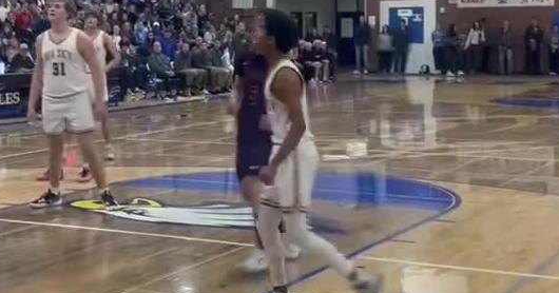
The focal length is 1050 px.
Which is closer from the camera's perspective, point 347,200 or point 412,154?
point 347,200

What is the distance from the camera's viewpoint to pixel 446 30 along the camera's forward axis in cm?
3377

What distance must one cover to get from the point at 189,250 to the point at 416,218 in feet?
7.34

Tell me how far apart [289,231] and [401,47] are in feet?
94.5

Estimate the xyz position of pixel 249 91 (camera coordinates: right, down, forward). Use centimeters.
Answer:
(-20, -36, 683)

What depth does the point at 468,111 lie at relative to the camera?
20.2 meters

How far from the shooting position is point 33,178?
11.8 m

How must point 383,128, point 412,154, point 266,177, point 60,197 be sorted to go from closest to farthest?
point 266,177, point 60,197, point 412,154, point 383,128

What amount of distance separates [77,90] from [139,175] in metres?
2.54

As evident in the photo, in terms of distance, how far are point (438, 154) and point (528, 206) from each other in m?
3.90

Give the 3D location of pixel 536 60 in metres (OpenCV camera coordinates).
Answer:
(7.79, -2.63, 32.46)

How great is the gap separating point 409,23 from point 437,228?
26.2 metres

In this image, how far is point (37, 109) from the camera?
1006cm

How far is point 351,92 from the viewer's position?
26094mm

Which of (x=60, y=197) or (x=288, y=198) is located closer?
(x=288, y=198)

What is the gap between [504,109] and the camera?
20621mm

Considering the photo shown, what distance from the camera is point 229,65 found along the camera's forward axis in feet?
91.0

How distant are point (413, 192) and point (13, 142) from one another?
23.8 feet

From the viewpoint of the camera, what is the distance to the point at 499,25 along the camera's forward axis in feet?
109

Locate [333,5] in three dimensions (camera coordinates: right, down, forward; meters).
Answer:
(1.96, -5.08, 37.92)

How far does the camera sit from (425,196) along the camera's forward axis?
10.4 metres

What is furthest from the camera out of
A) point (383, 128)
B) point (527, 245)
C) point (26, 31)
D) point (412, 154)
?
point (26, 31)

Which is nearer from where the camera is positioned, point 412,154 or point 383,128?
point 412,154
